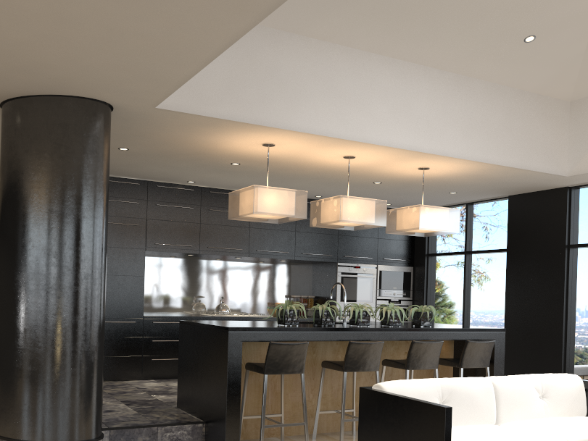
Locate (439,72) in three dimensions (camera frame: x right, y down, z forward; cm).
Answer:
(139, -140, 643)

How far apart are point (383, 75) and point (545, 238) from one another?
3.36 metres

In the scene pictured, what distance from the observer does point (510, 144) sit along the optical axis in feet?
22.4

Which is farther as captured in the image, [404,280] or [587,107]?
[404,280]

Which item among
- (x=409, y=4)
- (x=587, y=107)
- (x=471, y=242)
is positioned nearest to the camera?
(x=409, y=4)

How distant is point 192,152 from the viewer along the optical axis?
21.2 feet

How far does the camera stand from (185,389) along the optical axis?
5.81m

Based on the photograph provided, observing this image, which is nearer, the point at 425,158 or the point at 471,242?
the point at 425,158

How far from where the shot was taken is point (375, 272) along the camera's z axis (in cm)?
969

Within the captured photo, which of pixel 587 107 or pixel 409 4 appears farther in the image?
pixel 587 107

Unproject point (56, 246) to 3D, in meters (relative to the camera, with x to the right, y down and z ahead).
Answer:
(-1.71, 0.19, 4.57)

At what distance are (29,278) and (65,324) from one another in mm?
426

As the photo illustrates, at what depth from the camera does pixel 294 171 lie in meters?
7.34

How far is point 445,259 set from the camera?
31.6 feet

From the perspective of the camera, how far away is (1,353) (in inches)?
181

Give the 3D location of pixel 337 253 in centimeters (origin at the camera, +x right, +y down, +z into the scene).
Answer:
(63, 48, 937)

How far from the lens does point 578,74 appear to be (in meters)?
6.82

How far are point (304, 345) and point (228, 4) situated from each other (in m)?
2.94

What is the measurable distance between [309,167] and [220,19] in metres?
3.74

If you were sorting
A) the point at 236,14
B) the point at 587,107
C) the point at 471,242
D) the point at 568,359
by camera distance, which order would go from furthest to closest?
the point at 471,242, the point at 568,359, the point at 587,107, the point at 236,14

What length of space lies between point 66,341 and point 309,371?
2464 mm

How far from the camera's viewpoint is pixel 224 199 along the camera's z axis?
28.1 ft

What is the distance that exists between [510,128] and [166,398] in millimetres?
4536
